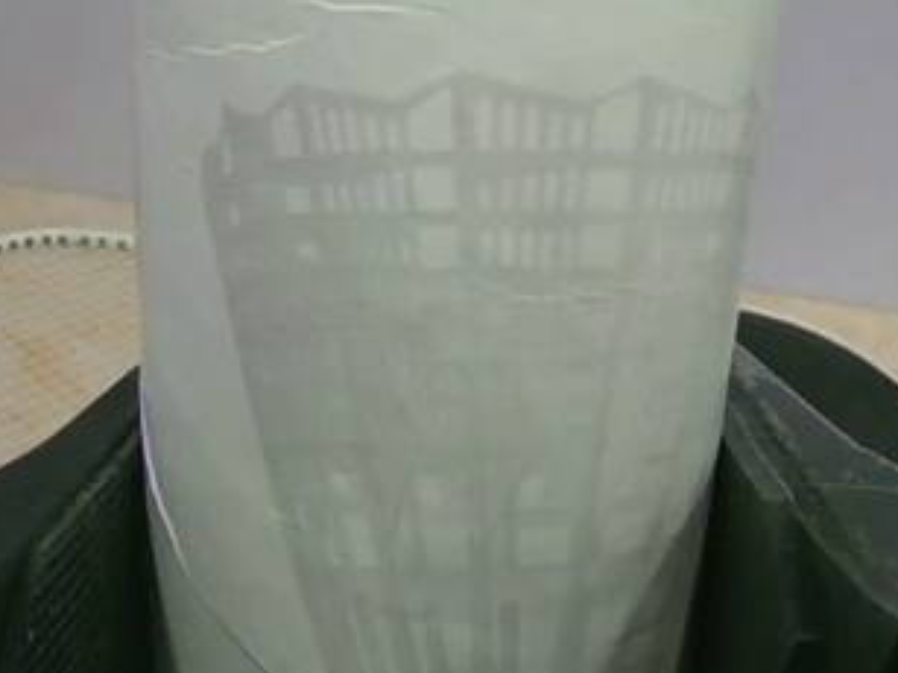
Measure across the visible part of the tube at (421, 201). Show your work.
Actual span ~ 4.6 cm
Endpoints: (138, 201), (747, 201)
Apparent span = 747 - 138 = 609 px
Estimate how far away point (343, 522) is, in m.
0.091
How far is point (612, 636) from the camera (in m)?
0.098
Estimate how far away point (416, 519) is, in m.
0.090
